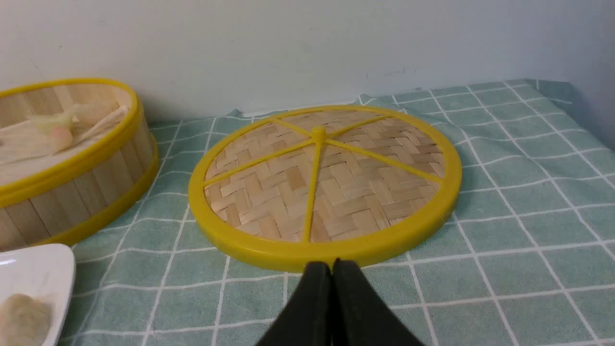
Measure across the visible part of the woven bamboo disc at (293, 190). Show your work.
Real size ≈ 24.1 cm
Opposite edges: (190, 201), (460, 173)
Size in the image = √((460 − 190)² + (201 − 173)²) = 271 px
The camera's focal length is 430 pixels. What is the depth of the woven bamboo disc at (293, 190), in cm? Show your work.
Depth = focal length × real size ÷ size in the image = 430 × 24.1 ÷ 271 = 38.2 cm
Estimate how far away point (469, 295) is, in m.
0.298
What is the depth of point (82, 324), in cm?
31.4
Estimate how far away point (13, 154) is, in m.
0.481
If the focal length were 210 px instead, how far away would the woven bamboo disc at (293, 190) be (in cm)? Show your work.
Depth = focal length × real size ÷ size in the image = 210 × 24.1 ÷ 271 = 18.7 cm
